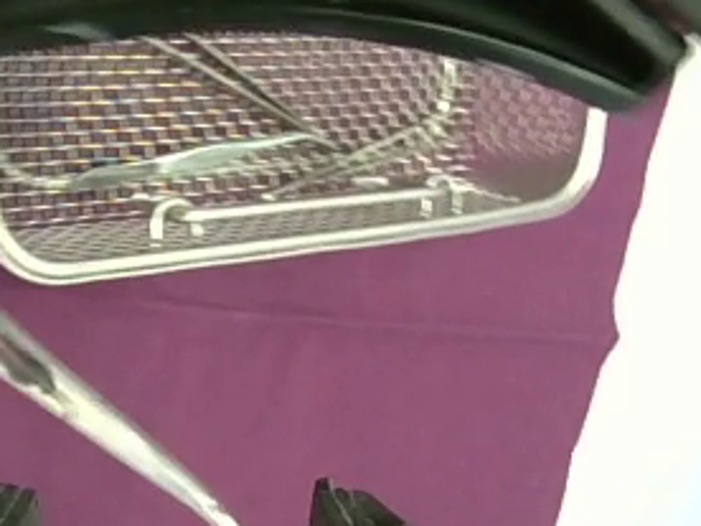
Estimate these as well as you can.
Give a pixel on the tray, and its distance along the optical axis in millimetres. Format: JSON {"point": [524, 199], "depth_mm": 409}
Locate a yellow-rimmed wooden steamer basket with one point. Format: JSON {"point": null}
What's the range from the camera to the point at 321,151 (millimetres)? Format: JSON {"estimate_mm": 412}
